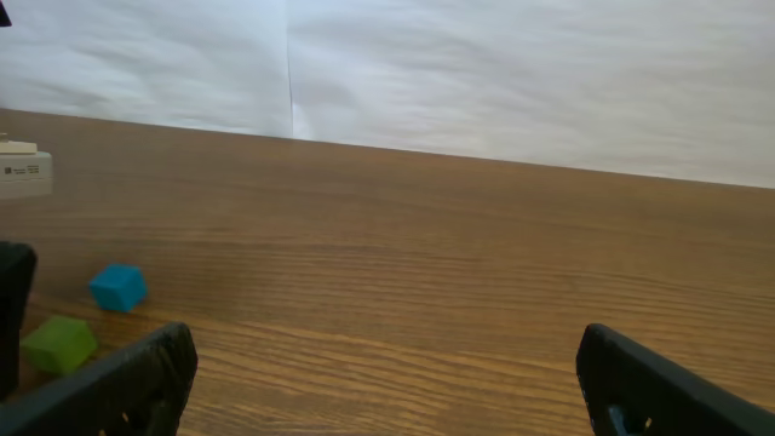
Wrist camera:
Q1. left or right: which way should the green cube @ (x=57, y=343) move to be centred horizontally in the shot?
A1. Right.

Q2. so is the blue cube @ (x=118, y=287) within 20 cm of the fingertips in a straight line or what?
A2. No.

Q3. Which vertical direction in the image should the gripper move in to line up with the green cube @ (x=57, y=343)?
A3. Down.

